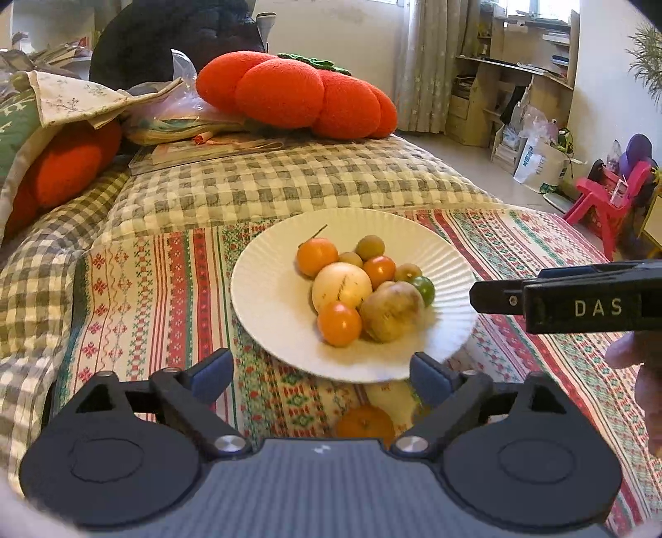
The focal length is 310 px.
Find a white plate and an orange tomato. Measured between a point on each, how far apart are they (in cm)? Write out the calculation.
White plate: at (269, 296), depth ≈ 26.0 cm
Orange tomato: at (339, 322), depth ≈ 21.7 cm
Difference in the image plane ≈ 5.9 cm
Depth difference = 26.0 − 21.7 = 4.3 cm
Total distance = √(difference in the image plane² + depth difference²) = √(5.9² + 4.3²) = 7.3 cm
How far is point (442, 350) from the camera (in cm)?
20.4
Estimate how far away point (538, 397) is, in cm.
7.3
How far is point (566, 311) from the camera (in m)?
0.108
